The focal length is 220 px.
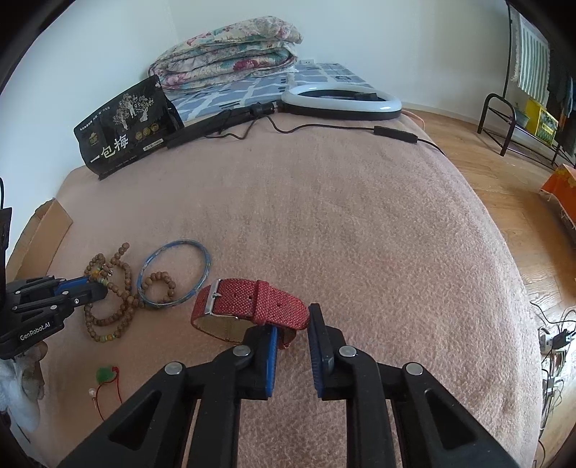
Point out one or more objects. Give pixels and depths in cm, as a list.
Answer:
- red woven watch strap [252,304]: 9.7 cm

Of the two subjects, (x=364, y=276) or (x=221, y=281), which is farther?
(x=364, y=276)

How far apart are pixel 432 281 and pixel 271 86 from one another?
2.460 feet

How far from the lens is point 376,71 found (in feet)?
3.400

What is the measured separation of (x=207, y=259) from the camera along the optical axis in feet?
0.571

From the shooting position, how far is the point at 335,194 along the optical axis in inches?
8.06

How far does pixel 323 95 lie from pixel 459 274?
0.505m

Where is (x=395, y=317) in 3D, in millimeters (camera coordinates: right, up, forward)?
(71, -45, 131)

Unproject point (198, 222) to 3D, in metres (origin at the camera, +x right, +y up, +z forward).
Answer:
(-0.090, 0.027, 0.205)

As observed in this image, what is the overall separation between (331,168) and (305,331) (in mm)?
178

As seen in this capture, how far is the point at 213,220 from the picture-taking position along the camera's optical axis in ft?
0.668

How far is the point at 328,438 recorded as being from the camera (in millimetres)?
92

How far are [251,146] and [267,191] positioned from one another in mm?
116

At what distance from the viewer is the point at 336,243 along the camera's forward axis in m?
0.171

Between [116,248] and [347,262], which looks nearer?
[347,262]

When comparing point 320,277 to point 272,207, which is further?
point 272,207

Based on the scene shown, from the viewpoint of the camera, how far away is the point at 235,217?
20.1 cm

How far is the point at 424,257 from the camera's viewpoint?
0.505ft
